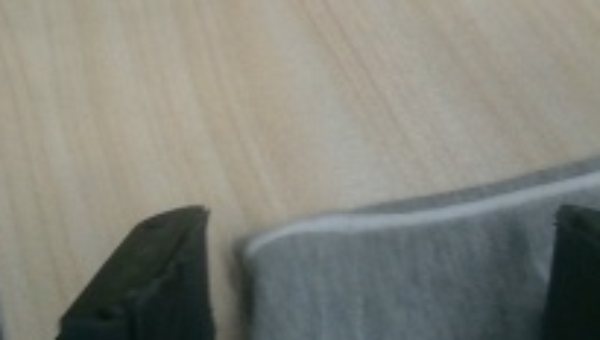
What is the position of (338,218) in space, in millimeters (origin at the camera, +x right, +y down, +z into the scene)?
(7, 9, 118)

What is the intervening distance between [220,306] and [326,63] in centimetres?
5.6

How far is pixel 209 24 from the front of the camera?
14.3 centimetres

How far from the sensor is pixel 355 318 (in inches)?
4.24

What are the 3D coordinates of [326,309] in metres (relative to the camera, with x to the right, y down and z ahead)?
(0.005, 0.024, 0.109)

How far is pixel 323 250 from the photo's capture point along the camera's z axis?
114 mm

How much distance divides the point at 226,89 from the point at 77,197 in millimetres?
37

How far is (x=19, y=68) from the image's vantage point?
0.456 ft

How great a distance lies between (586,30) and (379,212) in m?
0.068

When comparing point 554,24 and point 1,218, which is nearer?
point 1,218

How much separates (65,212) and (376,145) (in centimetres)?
6.0

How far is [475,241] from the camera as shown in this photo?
0.373 feet

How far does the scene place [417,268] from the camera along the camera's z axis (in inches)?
4.42

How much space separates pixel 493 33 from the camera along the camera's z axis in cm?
14.3

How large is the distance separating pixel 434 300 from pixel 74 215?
0.068 metres

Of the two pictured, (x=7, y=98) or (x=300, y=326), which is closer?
(x=300, y=326)

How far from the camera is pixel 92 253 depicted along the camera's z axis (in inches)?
4.55

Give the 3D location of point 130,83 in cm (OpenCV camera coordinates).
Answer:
(-3.5, -1.8, 13.5)

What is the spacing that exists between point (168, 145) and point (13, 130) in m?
0.032

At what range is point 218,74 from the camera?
0.445 feet

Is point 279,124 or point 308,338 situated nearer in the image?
point 308,338
